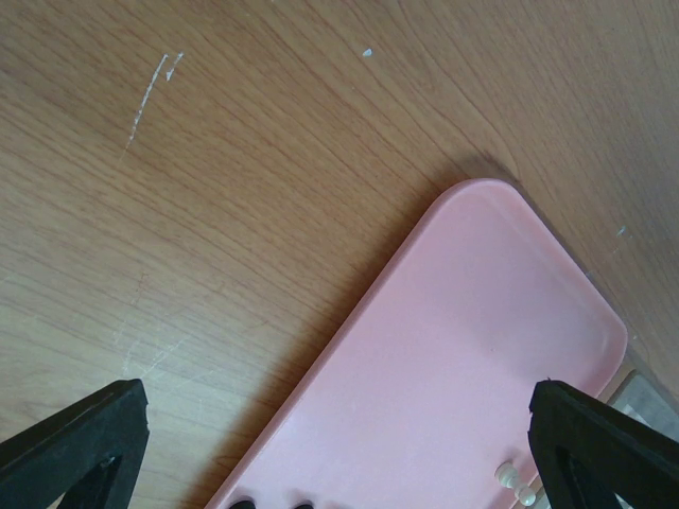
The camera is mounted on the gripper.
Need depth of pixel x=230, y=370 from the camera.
Its depth is about 18.6 centimeters.

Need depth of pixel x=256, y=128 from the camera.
Its depth is about 15.7 centimeters.

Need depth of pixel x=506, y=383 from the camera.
Its depth is about 26.8 centimeters.

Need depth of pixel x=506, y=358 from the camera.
Its depth is about 25.9 centimeters.

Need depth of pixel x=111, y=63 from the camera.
Its depth is about 13.2 centimeters.

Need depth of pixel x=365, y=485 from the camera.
Its depth is about 24.5 centimeters.

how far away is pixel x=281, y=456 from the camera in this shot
I'd say 21.1 centimeters.

